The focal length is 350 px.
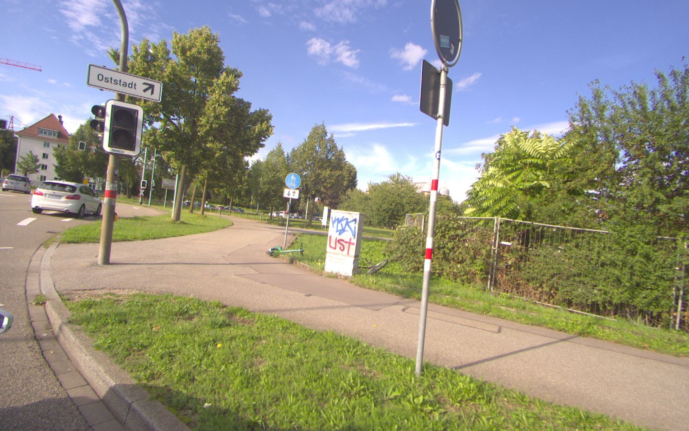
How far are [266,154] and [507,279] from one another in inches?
1431

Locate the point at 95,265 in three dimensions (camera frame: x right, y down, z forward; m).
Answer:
(-4.98, 0.76, 7.03)

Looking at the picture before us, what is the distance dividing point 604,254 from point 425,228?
5.23 metres

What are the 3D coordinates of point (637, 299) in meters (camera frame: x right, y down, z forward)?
(5.94, 1.45, 7.21)

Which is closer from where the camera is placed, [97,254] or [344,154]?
[97,254]

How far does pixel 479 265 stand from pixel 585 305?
321 cm

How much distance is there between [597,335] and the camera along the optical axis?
5735 mm

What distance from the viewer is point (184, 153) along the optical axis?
17.3 m

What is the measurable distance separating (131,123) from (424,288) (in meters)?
6.78

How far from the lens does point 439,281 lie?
9899 millimetres

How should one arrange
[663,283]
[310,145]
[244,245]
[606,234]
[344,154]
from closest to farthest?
1. [663,283]
2. [606,234]
3. [244,245]
4. [310,145]
5. [344,154]

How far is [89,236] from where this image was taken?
996 cm

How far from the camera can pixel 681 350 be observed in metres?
5.28

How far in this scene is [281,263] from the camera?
31.2 ft

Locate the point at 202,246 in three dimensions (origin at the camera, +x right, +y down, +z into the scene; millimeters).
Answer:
(-4571, 663, 11245)

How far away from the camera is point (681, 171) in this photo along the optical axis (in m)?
7.27

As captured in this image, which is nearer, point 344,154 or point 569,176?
point 569,176

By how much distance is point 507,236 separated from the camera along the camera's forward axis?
9241 millimetres

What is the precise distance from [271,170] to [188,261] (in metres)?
32.8

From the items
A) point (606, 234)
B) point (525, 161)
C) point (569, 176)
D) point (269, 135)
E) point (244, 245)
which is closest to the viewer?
point (606, 234)

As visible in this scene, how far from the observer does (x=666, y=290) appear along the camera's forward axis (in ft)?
23.0

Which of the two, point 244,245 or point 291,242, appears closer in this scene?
point 244,245

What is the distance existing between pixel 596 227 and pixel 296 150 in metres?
26.9
